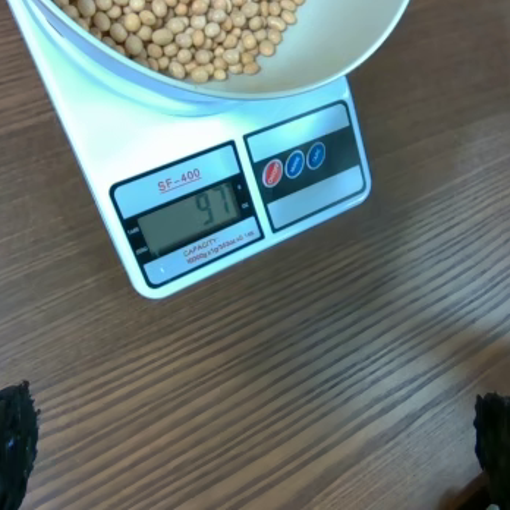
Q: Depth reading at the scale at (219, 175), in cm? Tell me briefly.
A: Roughly 24.4 centimetres.
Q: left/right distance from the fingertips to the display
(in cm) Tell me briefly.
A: Should be 4.4 centimetres left.
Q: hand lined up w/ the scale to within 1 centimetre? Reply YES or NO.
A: NO.
